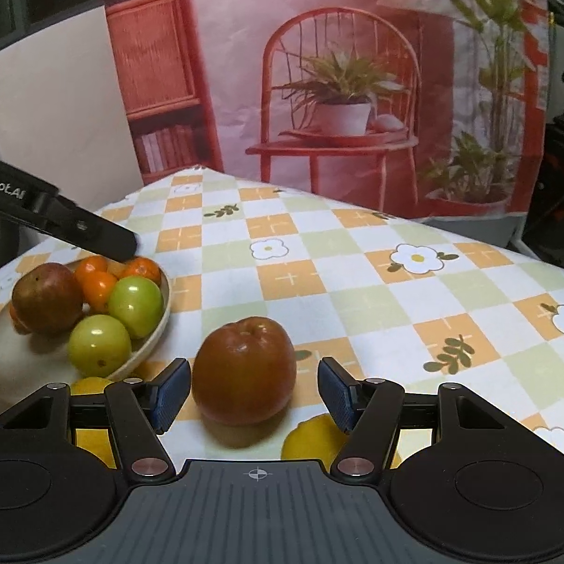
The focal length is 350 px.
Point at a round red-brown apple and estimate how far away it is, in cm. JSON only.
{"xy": [244, 364], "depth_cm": 18.3}
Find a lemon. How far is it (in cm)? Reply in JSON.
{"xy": [317, 438], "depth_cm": 14.5}
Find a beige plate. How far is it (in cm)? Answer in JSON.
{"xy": [15, 364], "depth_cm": 25.7}
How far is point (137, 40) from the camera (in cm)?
62.8
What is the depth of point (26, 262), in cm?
42.4
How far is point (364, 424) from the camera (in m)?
0.07
